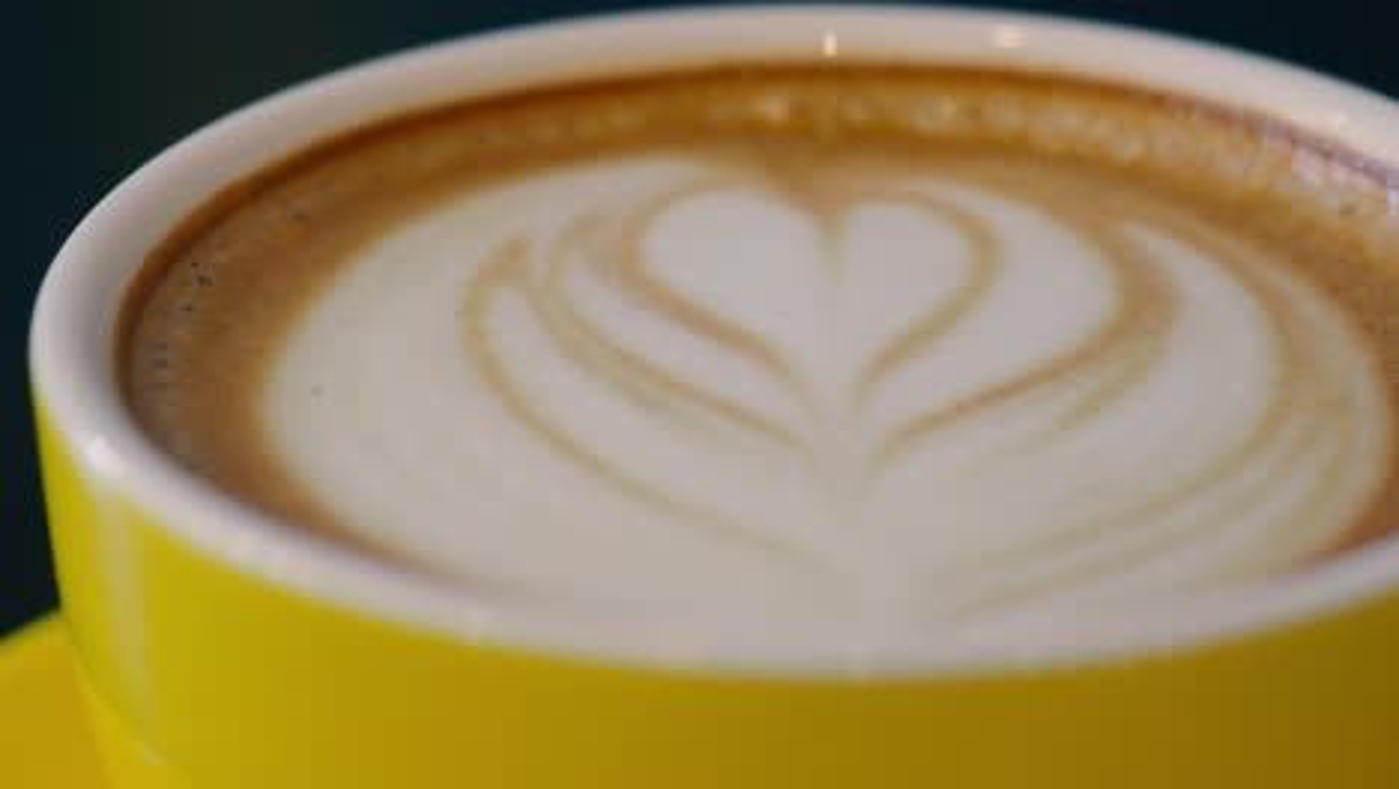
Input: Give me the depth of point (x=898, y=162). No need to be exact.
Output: around 24 cm
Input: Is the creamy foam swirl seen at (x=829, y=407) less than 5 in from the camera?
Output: no
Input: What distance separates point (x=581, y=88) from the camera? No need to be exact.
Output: around 25 cm
